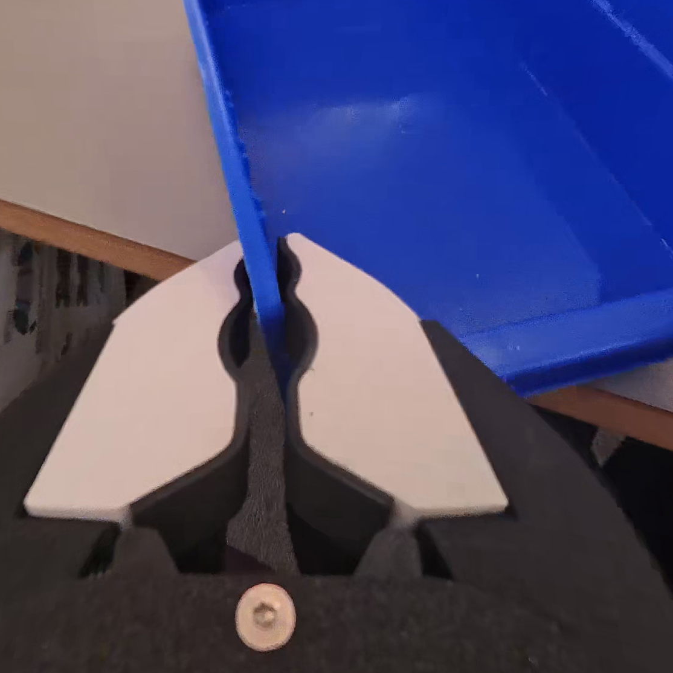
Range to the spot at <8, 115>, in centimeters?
The camera is 24.3 cm from the spot at <8, 115>.
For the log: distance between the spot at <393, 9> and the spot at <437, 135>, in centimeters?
Somewhere around 11.4 cm.
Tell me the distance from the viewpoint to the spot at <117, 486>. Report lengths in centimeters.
That's 6.5 cm.
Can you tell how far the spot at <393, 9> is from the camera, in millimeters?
I'd estimate 298 mm.
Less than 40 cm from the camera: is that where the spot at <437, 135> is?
Yes.
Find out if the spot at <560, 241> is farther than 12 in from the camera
No.
